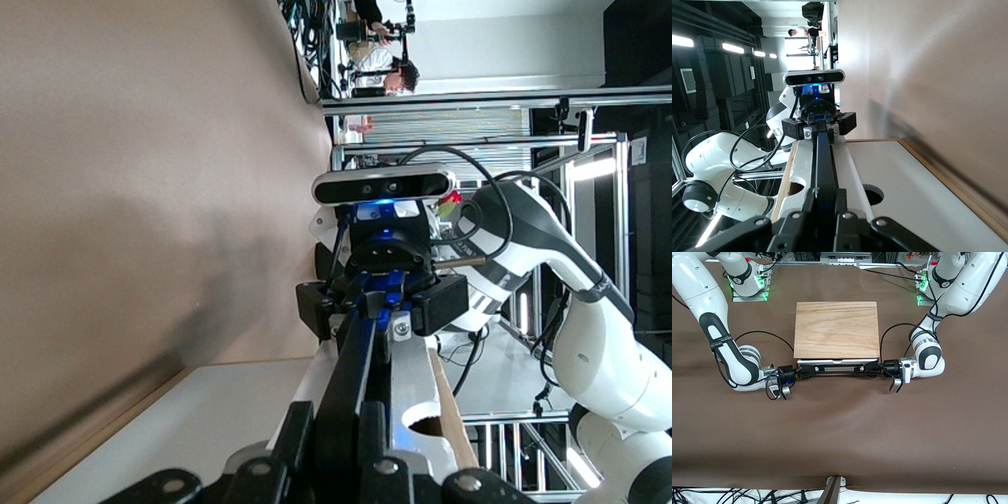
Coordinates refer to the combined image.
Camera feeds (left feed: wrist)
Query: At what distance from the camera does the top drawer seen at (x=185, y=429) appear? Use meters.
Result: Close to 0.302 m.
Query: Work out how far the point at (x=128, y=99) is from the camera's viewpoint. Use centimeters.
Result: The point at (x=128, y=99) sits about 34.3 cm away.
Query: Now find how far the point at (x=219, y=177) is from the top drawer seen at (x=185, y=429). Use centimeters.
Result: Roughly 29.8 cm.
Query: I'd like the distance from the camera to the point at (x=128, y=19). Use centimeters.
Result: Maybe 34.6 cm.
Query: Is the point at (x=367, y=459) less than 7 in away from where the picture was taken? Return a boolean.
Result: True
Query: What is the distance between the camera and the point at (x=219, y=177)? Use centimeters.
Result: It's about 53.0 cm away.
